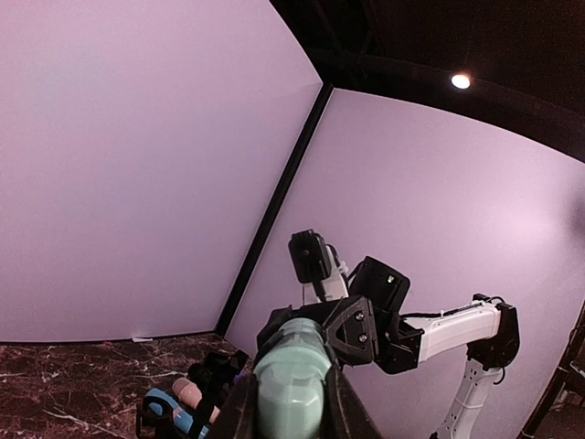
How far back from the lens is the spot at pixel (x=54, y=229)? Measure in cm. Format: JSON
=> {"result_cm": 47.5}
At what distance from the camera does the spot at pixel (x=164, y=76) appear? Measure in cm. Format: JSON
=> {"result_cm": 56.3}
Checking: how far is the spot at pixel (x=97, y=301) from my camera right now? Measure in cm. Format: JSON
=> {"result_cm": 60.0}
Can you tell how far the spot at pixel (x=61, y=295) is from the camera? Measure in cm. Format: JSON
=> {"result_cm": 51.8}
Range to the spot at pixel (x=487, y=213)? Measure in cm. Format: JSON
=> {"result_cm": 74.6}
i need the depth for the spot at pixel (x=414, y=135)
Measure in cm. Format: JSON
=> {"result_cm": 88.6}
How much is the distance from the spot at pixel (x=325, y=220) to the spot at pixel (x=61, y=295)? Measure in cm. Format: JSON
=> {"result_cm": 75.1}
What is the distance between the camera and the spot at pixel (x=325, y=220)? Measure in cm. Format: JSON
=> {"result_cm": 96.6}
